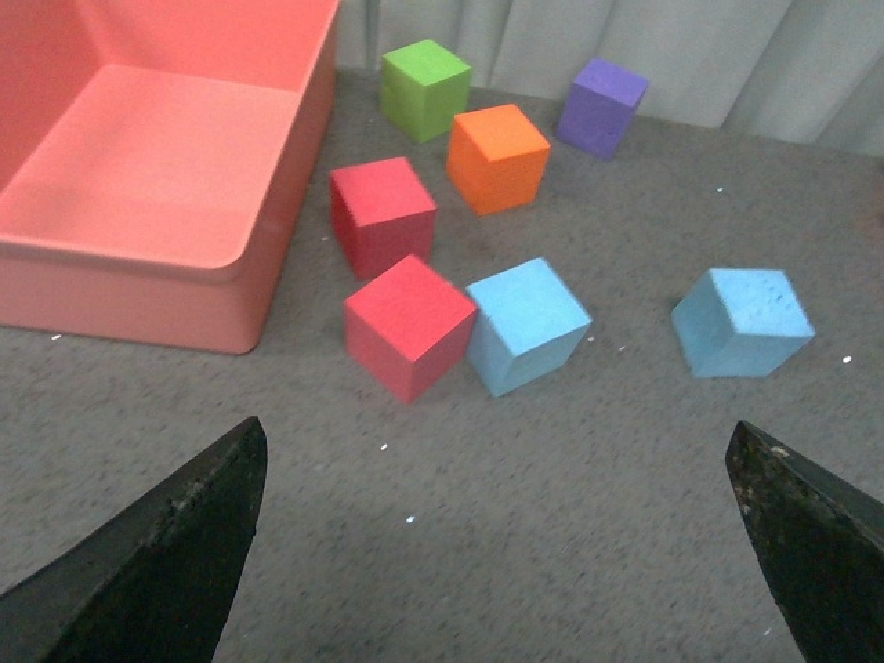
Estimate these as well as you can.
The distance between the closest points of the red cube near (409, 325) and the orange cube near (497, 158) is 124 mm.
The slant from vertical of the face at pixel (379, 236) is 1°.
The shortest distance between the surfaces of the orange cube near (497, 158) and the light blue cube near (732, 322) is 153 mm.
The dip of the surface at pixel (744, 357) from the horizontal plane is 88°.
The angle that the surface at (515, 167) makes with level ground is 90°.
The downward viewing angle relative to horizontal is 53°.
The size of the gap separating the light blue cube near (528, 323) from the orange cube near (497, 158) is 104 mm.
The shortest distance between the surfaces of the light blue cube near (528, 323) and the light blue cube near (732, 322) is 99 mm.
